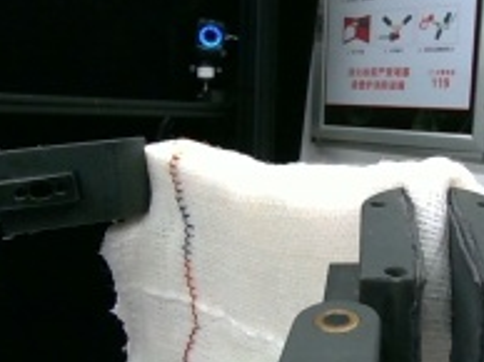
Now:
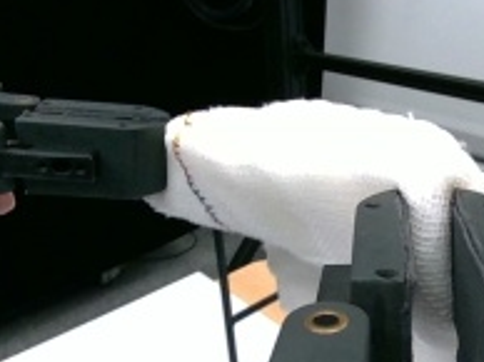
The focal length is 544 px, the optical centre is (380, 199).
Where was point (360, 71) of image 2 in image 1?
hidden
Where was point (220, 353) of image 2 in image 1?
out of view
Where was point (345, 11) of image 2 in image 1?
hidden
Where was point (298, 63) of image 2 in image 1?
hidden
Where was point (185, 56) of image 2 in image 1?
hidden
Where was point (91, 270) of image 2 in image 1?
out of view
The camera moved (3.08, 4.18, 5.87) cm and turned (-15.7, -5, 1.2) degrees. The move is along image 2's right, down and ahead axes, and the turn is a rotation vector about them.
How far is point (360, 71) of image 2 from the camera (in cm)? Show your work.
In image 1: hidden, so can't triangulate
Depth by eye: about 132.9 cm
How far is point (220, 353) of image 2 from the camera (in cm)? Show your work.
In image 1: out of view, so can't triangulate
Depth by eye: about 52.3 cm
